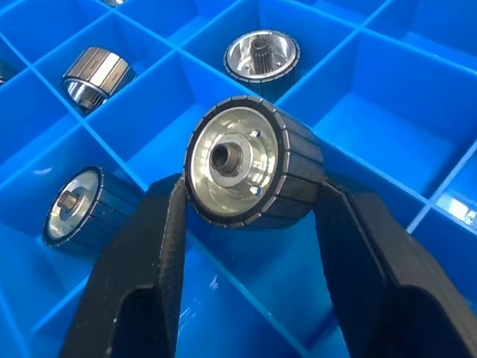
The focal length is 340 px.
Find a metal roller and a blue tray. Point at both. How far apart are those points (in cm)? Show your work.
Metal roller: pixel (253, 168), depth: about 9.1 cm
Blue tray: pixel (387, 21), depth: about 14.8 cm
Offset across the image: about 9.1 cm
Depth offset = 14.8 - 9.1 = 5.7 cm
Straight-line distance = sqrt(offset across the image^2 + depth offset^2) = sqrt(9.1^2 + 5.7^2) = 10.7 cm
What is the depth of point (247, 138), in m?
0.096
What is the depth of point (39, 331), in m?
0.094
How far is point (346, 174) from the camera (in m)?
0.110
